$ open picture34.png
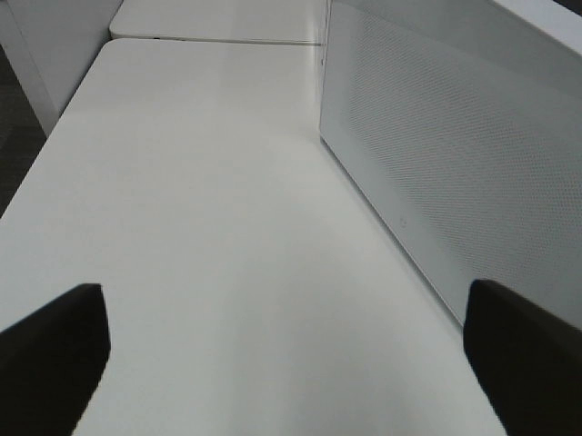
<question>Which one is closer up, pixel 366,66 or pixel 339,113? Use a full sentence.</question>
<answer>In this photo, of pixel 366,66 and pixel 339,113, the one closer to the camera is pixel 366,66.</answer>
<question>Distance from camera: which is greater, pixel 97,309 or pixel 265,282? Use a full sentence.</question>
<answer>Checking pixel 97,309 against pixel 265,282, the farther from the camera turns out to be pixel 265,282.</answer>
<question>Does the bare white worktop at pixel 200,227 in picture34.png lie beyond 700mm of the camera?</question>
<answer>no</answer>
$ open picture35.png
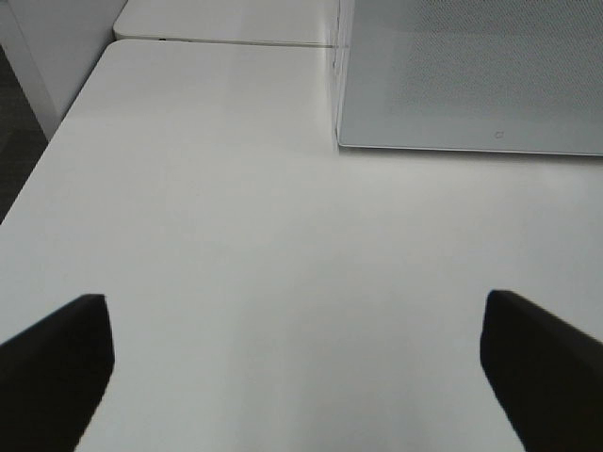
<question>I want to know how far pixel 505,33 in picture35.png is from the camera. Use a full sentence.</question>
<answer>The range from the camera to pixel 505,33 in picture35.png is 424mm.</answer>
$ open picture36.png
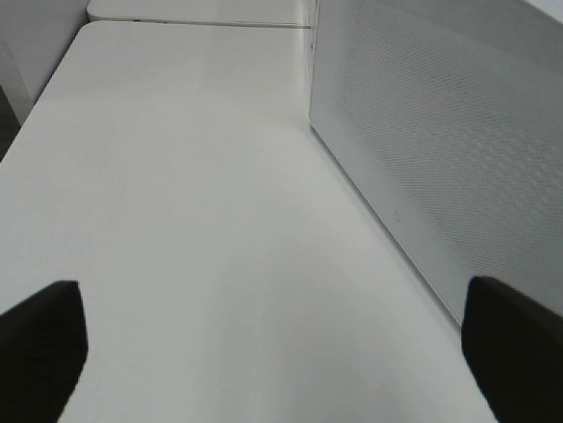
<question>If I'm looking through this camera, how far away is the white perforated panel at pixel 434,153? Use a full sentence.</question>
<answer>Measured from the camera, the white perforated panel at pixel 434,153 is 350mm away.</answer>
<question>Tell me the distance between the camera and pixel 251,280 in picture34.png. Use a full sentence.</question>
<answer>The distance from the camera to pixel 251,280 in picture34.png is 422mm.</answer>
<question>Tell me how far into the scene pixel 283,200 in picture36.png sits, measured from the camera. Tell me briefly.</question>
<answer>Pixel 283,200 in picture36.png appears at a camera distance of 483mm.</answer>
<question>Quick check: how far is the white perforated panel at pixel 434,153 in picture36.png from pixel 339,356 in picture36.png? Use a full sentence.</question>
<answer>The distance from the white perforated panel at pixel 434,153 in picture36.png to pixel 339,356 in picture36.png is 173mm.</answer>
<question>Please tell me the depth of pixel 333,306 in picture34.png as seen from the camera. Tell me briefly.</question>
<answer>Pixel 333,306 in picture34.png lies at roughly 405mm from the camera.</answer>
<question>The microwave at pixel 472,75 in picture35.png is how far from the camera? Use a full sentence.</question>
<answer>From where the picture was taken, the microwave at pixel 472,75 in picture35.png is about 457mm away.</answer>
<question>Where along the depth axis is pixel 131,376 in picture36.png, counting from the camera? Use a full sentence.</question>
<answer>The estimated depth of pixel 131,376 in picture36.png from the camera is 369mm.</answer>
